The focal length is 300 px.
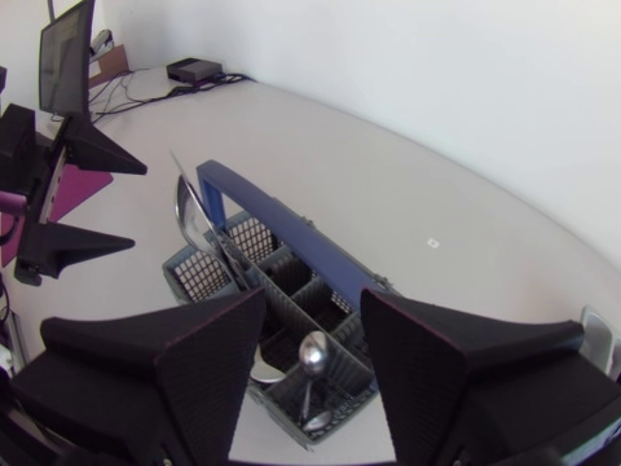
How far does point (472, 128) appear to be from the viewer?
54.4cm

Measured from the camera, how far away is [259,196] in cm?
19.2

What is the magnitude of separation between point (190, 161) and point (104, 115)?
54.5 centimetres

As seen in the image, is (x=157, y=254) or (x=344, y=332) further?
(x=157, y=254)

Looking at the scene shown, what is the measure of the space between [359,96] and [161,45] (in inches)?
47.25

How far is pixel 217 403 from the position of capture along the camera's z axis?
0.248 ft

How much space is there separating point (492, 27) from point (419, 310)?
1.958ft

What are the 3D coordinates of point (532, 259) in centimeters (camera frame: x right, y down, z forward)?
(40.7, 5.5, 42.8)

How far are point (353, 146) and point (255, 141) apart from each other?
8.67 inches

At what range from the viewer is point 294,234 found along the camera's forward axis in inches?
6.73

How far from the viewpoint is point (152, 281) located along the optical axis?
38.6cm

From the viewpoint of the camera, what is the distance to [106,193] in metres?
0.508

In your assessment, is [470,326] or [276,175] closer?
[470,326]

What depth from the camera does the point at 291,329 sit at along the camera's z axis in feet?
0.932

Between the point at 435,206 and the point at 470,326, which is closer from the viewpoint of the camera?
the point at 470,326

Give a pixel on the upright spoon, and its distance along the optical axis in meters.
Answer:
[313, 350], 0.220 meters

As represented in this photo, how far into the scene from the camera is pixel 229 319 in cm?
8.5

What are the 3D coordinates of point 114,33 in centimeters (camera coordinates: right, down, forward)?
(-152.3, -149.9, 147.9)
